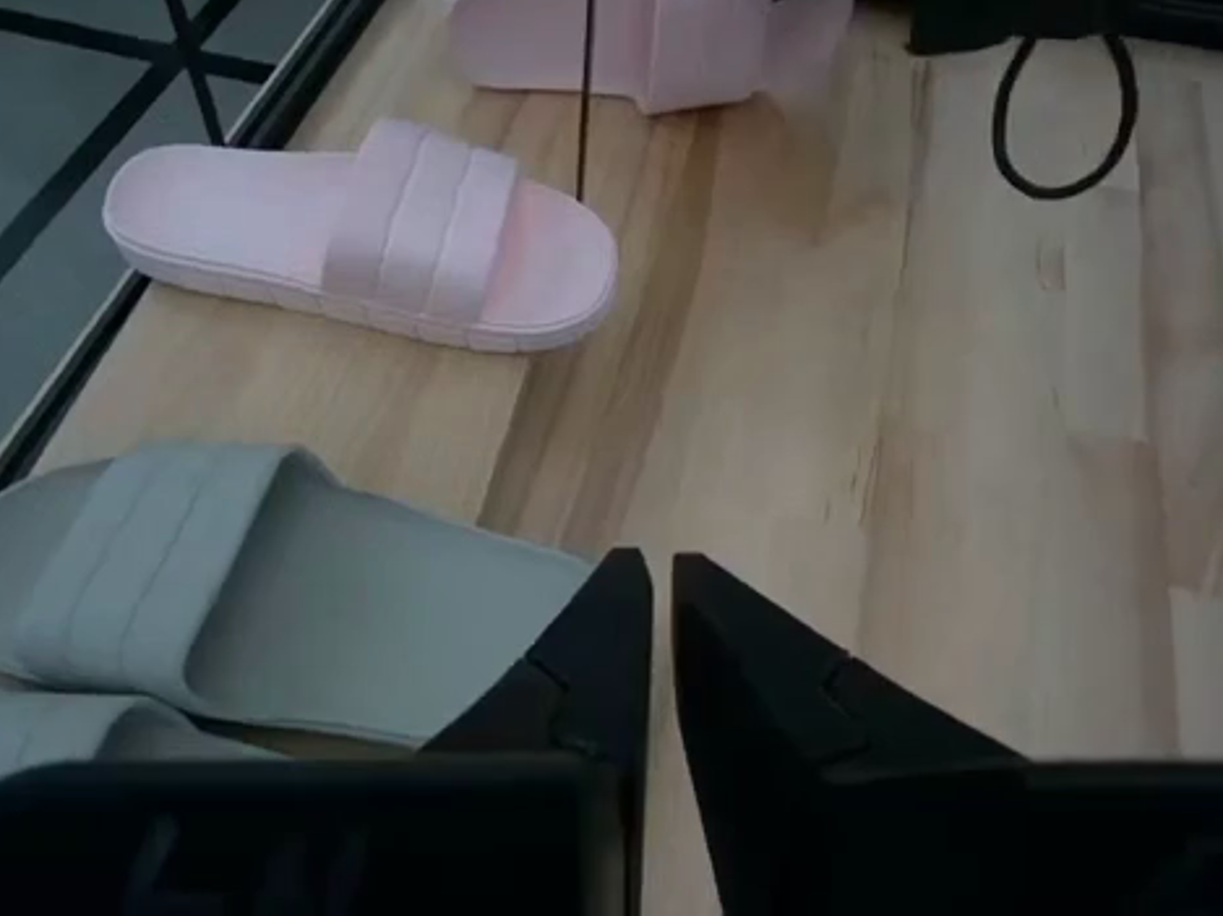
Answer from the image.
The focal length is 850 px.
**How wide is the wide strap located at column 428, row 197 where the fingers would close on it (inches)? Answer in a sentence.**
The width of the wide strap located at column 428, row 197 is 2.8 inches.

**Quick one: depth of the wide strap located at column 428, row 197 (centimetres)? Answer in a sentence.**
From where the picture was taken, the wide strap located at column 428, row 197 is about 38.4 centimetres away.

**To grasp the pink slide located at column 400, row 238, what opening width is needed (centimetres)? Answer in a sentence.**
For the pink slide located at column 400, row 238, the width is 9.4 centimetres.

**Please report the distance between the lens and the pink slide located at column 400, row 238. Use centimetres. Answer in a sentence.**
The camera sees the pink slide located at column 400, row 238 at a depth of 37.4 centimetres.

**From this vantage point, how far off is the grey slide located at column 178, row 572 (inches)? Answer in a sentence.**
From the lens, the grey slide located at column 178, row 572 is about 11.0 inches away.

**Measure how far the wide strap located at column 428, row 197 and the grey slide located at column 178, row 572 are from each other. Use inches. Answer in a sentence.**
A straight line from the wide strap located at column 428, row 197 to the grey slide located at column 178, row 572 would be 7.8 inches long.

